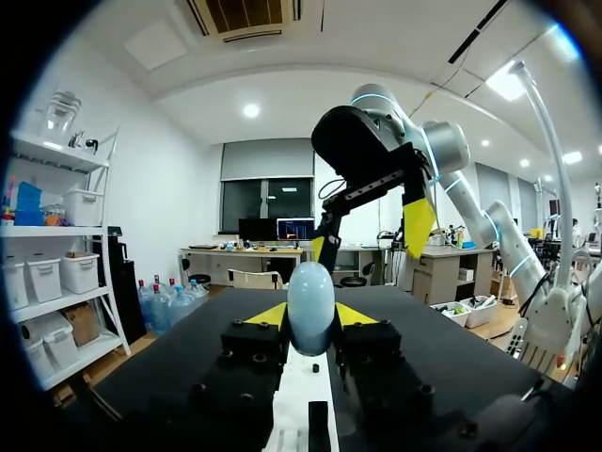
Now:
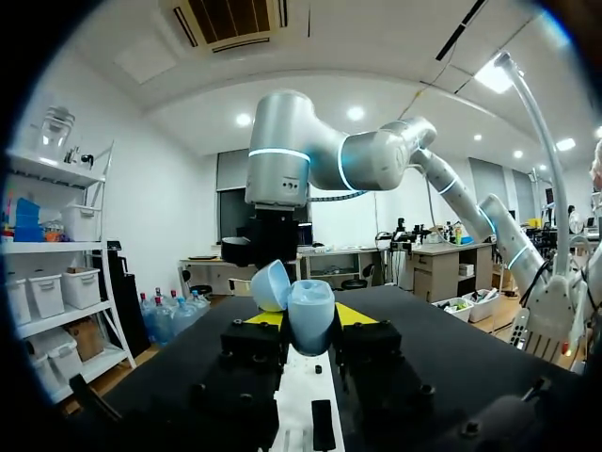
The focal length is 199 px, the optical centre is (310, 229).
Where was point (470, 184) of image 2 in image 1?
[475, 189]
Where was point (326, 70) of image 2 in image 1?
[338, 65]
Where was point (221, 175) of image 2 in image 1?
[226, 165]
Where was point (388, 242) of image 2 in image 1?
[389, 241]
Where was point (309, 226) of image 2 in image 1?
[312, 221]
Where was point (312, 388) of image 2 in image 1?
[309, 387]
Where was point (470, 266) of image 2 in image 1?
[470, 272]
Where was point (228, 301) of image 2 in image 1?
[226, 293]
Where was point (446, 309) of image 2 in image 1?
[443, 312]
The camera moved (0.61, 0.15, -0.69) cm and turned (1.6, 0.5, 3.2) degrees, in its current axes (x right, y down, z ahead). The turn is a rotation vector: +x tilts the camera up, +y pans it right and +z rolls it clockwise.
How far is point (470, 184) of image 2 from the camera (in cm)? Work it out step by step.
Match in image 1: (475, 189)
Lens distortion: too large to triangulate
Depth: about 294.1 cm
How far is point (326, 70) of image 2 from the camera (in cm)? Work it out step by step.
Match in image 1: (338, 65)
Lens distortion: too large to triangulate
Depth: about 145.7 cm
